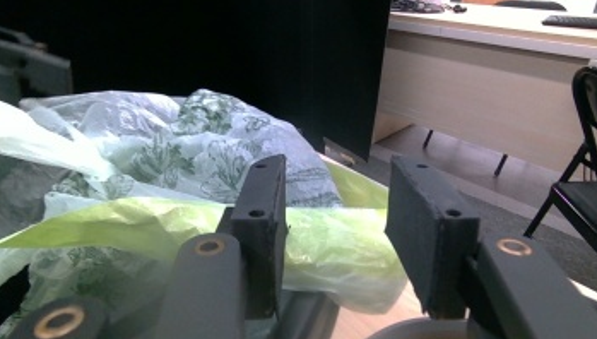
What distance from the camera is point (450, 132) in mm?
1691

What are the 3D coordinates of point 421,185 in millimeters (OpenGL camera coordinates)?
(27, -4, -82)

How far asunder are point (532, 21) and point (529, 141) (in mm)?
488

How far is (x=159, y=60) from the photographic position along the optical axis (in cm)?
140.7

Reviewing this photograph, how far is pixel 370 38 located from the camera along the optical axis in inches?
56.51

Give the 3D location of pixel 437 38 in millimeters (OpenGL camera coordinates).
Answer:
(596, 563, -1569)

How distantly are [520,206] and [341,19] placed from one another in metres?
1.12

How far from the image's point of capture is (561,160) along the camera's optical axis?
1.36m

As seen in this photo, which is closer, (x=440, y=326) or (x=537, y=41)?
(x=440, y=326)

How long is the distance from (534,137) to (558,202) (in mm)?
492

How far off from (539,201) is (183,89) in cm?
162.8

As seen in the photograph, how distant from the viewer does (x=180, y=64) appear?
1475 millimetres

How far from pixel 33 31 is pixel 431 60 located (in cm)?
147.7

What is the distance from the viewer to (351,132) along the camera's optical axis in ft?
5.65

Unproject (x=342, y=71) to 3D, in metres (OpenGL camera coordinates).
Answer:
(0.194, 0.427, -1.601)

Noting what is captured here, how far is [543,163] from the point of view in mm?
1419

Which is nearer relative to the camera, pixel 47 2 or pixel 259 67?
pixel 47 2

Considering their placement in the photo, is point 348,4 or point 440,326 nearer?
point 440,326

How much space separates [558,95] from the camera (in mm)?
1290

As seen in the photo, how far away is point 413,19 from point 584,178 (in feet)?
3.06

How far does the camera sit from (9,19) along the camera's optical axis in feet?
3.43

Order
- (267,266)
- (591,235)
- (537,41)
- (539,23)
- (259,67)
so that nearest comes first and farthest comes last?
1. (267,266)
2. (591,235)
3. (537,41)
4. (539,23)
5. (259,67)

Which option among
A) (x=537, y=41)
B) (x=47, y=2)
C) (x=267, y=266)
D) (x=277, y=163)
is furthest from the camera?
(x=537, y=41)
